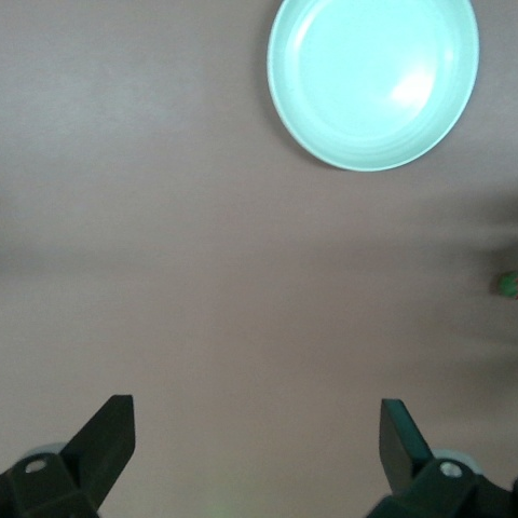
the berry alignment move from the tool axis (cm) = right 27.5; up 1.0
the plate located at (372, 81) along-axis offset from the gripper tips (cm) = 27.2
wrist-cam gripper alignment to the plate (cm) = right 9.9; up 22.1
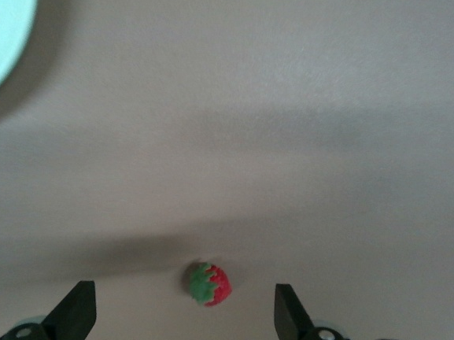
the strawberry along-axis offset from the gripper tips (cm) = 6.7
